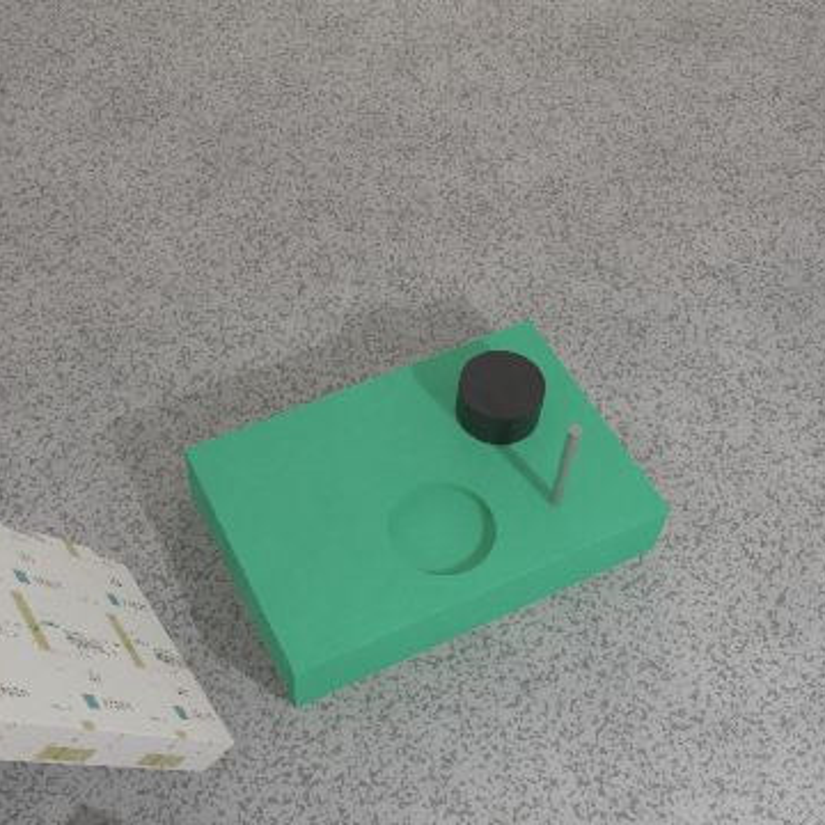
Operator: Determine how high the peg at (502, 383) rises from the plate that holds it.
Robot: 0.023 m
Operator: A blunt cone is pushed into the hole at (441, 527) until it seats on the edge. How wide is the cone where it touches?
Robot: 0.055 m
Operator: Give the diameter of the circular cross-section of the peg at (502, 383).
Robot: 0.045 m
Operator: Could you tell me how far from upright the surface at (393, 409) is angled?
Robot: 90°
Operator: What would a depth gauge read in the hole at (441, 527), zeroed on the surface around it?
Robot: 0.007 m
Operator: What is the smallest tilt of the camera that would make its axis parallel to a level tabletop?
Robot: 54°
